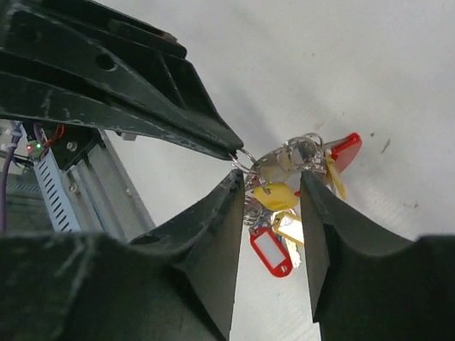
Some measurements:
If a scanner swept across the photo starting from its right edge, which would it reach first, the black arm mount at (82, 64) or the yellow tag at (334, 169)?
The yellow tag.

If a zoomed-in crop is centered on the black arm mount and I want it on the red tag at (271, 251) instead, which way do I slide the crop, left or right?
Right.

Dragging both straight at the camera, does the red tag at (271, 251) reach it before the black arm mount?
No.

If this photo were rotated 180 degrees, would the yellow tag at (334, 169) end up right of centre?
No.

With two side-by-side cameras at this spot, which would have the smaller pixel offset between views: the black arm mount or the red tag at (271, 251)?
The red tag.

